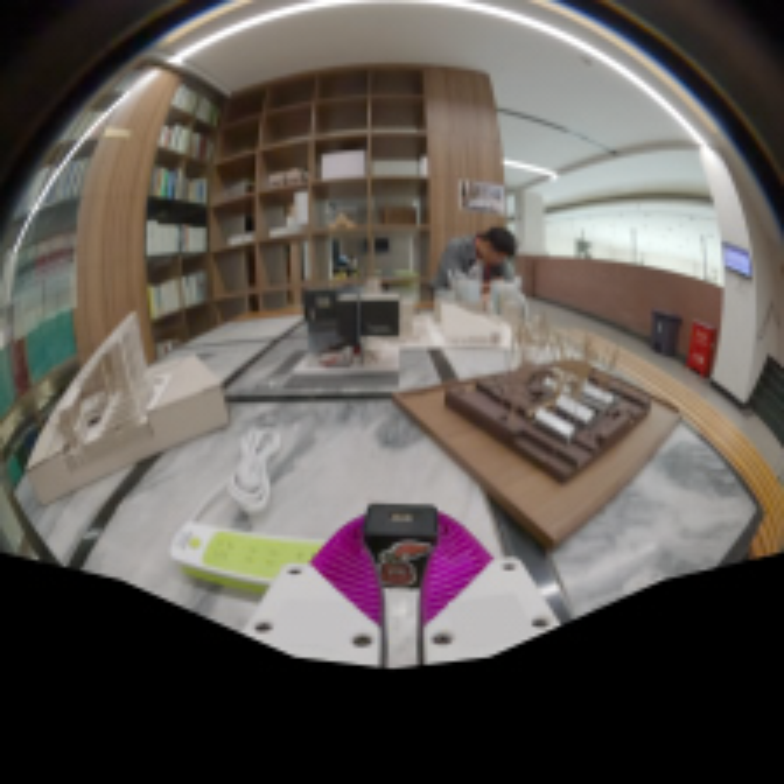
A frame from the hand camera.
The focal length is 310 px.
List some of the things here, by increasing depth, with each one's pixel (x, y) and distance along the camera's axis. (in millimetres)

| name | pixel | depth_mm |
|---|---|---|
| green white power strip | [229, 558] | 241 |
| wooden board | [551, 509] | 327 |
| brown architectural model | [561, 407] | 481 |
| white architectural model | [460, 323] | 1131 |

